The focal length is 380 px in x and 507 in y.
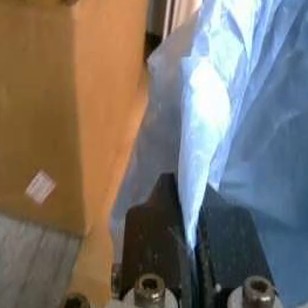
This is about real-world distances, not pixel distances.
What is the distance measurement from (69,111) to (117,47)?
141mm

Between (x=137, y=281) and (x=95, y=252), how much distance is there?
1.660 ft

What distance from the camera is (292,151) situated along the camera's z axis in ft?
0.691

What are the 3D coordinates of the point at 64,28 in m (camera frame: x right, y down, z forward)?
(-0.095, -0.100, 0.415)

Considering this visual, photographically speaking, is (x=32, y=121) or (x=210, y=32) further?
(x=32, y=121)

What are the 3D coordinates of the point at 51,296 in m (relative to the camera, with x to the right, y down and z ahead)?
(-0.147, 0.155, 0.534)

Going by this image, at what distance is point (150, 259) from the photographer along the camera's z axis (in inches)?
3.83

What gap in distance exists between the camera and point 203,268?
9.7cm

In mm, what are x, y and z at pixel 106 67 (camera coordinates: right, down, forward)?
(-67, -90, 543)

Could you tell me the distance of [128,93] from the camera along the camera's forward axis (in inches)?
27.90

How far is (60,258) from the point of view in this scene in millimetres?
568

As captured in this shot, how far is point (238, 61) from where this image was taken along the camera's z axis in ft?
0.412

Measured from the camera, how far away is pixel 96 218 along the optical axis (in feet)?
2.027

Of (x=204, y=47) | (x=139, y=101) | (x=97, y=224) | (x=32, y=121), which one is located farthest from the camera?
(x=139, y=101)

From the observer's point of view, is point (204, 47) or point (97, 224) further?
point (97, 224)

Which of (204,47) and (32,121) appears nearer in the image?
(204,47)

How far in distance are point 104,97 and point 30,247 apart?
207mm

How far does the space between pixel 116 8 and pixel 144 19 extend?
20.0 cm

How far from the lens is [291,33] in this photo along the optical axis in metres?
0.167

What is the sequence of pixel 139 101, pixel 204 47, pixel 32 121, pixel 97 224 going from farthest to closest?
pixel 139 101, pixel 97 224, pixel 32 121, pixel 204 47

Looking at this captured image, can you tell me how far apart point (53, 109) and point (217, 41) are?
386 millimetres

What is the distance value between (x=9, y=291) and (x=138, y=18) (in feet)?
1.313

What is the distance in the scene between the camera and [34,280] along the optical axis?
54.6 centimetres
